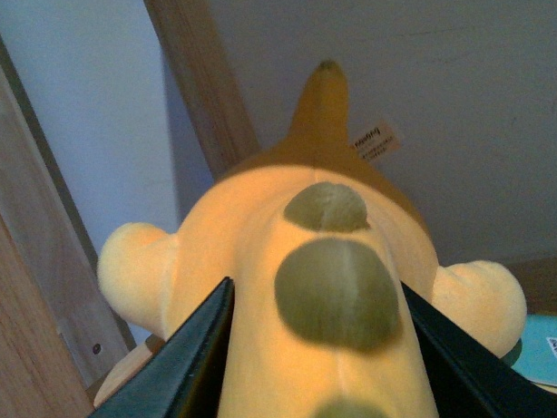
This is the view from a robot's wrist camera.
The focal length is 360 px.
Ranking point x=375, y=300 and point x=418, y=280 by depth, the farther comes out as point x=418, y=280.
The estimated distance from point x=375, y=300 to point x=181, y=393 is 4 centimetres.
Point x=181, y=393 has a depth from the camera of 6 centimetres.
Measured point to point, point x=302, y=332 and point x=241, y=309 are 2 centimetres apart.
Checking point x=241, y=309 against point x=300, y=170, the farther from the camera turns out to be point x=300, y=170.
